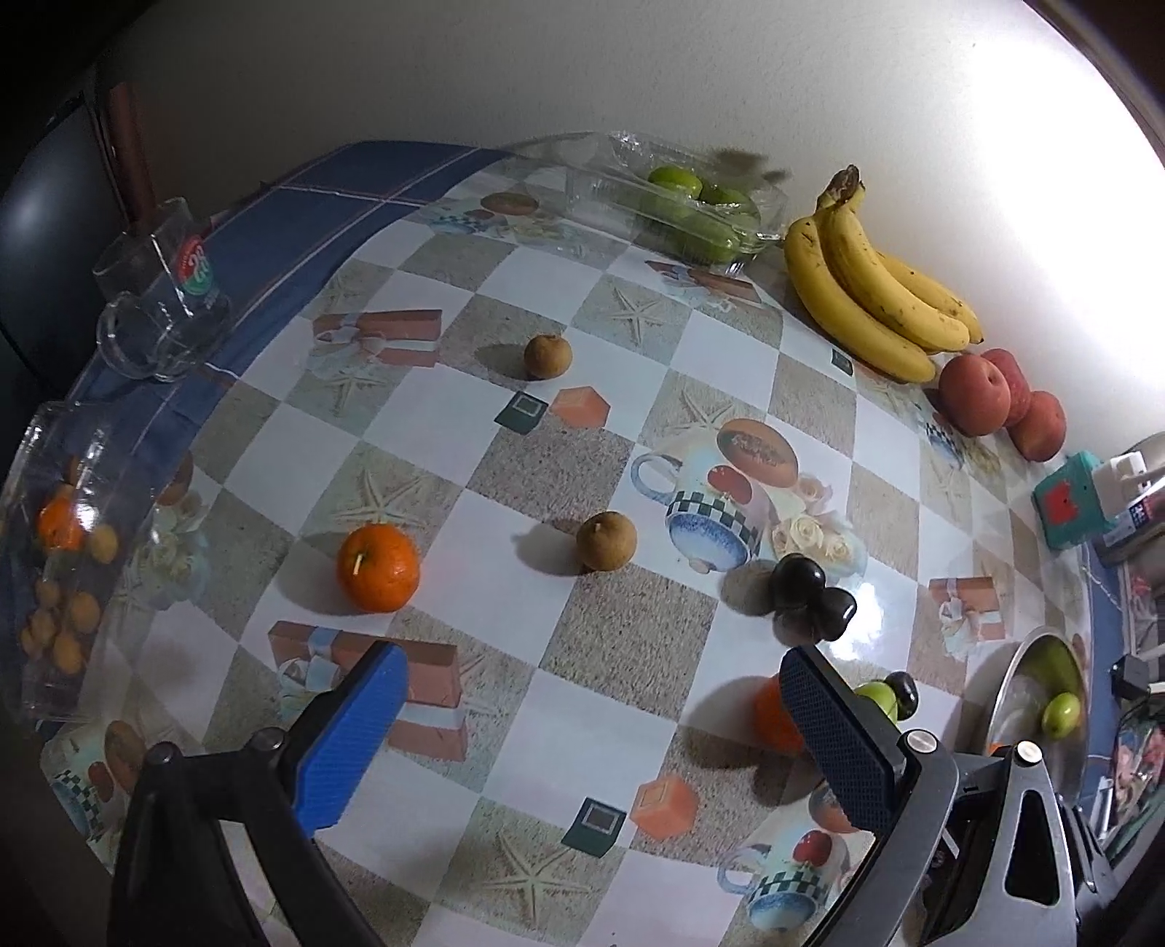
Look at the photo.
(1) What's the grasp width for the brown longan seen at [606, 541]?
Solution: 27 mm
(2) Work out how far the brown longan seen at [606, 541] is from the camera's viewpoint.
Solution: 187 mm
